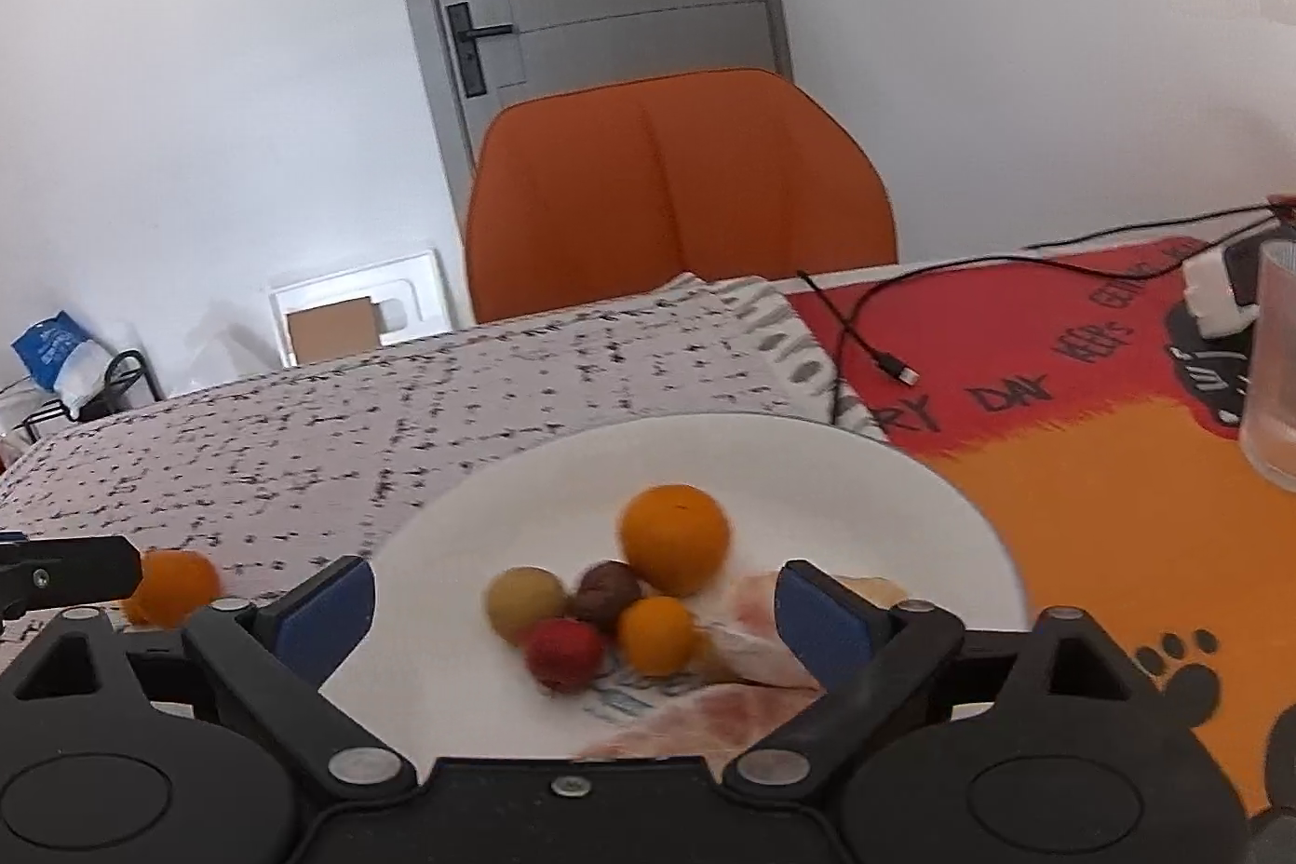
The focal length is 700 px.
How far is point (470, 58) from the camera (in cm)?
148.9
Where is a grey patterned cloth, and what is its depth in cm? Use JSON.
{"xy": [274, 476], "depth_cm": 37.1}
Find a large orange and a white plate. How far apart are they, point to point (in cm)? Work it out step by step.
Large orange: pixel (672, 531), depth ≈ 22.0 cm
White plate: pixel (817, 492), depth ≈ 23.5 cm
Gap across the image ≈ 5.5 cm
Depth gap = 23.5 - 22.0 = 1.5 cm
Distance = √(gap across the image² + depth gap²) = √(5.5² + 1.5²) = 5.7 cm
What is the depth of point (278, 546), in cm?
30.9
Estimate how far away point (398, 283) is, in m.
1.71
